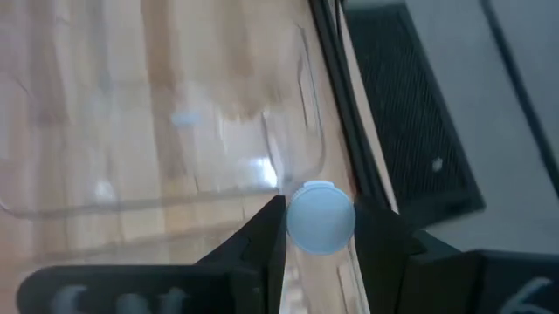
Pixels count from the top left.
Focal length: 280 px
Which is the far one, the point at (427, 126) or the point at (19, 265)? point at (427, 126)
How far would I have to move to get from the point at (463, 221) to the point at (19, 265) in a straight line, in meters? 1.259
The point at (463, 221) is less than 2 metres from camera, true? yes
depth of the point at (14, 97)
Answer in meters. 0.315
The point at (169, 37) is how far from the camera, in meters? 0.361
